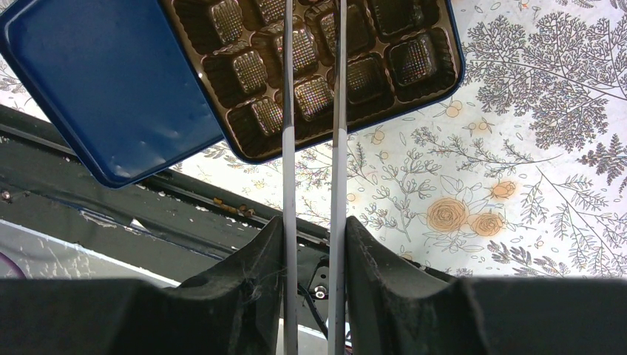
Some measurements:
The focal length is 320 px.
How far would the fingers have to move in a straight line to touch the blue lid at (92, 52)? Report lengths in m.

0.30 meters

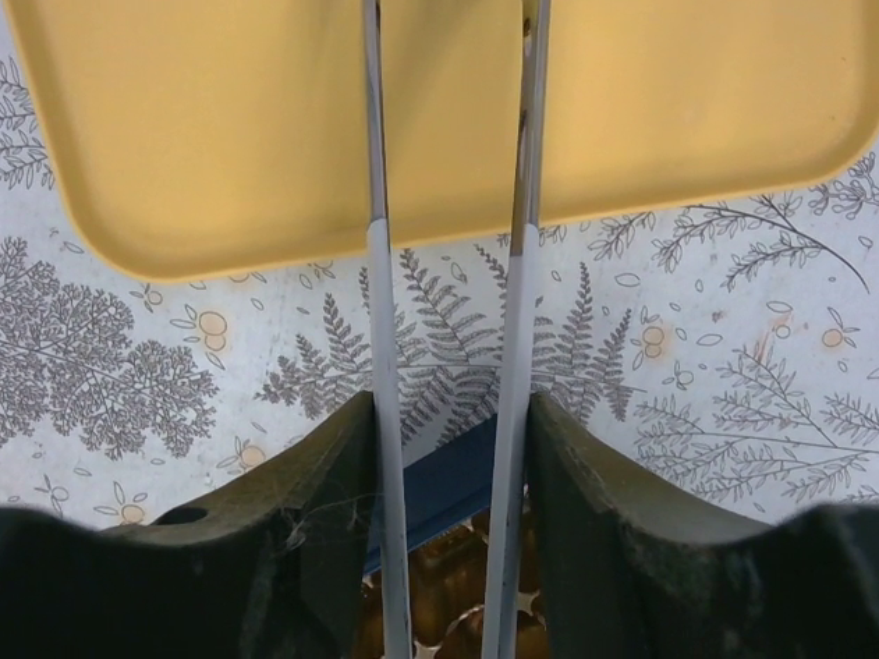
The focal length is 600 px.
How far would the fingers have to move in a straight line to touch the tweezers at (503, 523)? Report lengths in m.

0.03 meters

